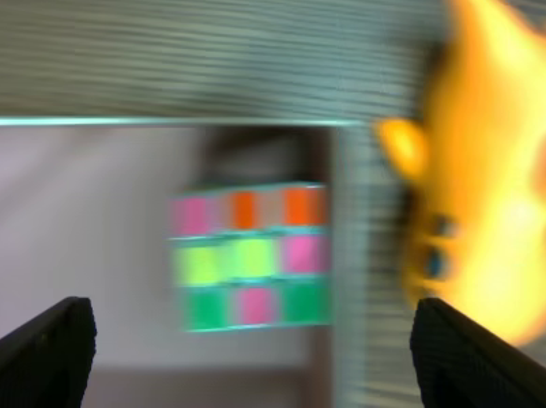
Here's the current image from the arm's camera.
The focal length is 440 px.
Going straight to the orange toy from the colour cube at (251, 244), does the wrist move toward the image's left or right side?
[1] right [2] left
1
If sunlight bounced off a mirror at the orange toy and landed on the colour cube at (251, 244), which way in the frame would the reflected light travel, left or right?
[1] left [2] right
1
